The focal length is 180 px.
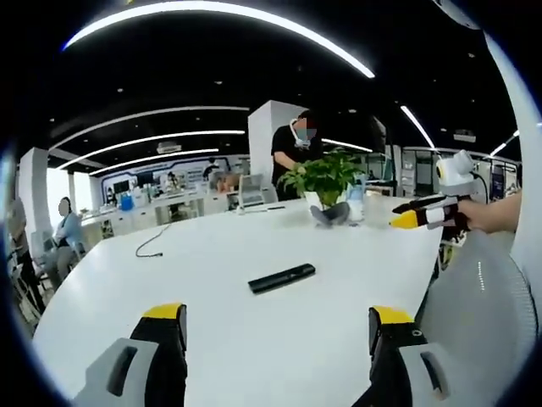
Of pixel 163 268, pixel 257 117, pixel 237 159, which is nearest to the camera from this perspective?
pixel 163 268

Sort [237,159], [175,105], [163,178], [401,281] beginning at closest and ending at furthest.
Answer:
[401,281]
[175,105]
[163,178]
[237,159]

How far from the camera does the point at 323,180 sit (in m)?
0.76

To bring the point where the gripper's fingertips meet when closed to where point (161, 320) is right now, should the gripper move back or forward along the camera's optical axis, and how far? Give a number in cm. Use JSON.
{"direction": "back", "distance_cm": 5.2}

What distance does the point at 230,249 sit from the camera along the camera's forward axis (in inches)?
21.92

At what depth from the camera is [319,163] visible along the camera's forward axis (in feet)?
2.55

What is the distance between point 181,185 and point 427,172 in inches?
299.35

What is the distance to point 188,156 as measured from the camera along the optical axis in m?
4.78

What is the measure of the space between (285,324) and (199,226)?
75.4cm

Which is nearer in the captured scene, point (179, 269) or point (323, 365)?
point (323, 365)

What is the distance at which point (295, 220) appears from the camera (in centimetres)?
83.9

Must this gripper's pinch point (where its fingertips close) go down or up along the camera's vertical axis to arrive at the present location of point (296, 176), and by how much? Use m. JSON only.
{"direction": "up", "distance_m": 0.251}

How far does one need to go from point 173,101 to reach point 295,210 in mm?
3059

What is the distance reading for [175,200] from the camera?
2.54 meters

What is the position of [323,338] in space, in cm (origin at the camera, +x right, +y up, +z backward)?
(6.2, -17.2, -21.3)

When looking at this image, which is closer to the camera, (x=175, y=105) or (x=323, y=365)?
(x=323, y=365)

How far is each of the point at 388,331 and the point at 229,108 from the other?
404.8 centimetres

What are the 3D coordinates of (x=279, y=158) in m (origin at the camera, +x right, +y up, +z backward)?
(-0.010, 0.533, -1.503)

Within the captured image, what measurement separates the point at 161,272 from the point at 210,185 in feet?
10.04

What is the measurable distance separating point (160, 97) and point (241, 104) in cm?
167.6

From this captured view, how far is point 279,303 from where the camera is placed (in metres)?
0.30

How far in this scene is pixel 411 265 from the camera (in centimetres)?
35.5

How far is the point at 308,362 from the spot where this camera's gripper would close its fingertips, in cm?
14.7

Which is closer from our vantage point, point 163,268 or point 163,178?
point 163,268

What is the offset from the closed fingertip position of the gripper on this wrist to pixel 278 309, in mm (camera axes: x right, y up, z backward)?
(-2, -106, -162)

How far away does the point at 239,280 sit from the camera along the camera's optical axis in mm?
385

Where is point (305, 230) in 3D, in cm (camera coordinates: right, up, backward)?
(9.5, -4.0, -69.9)
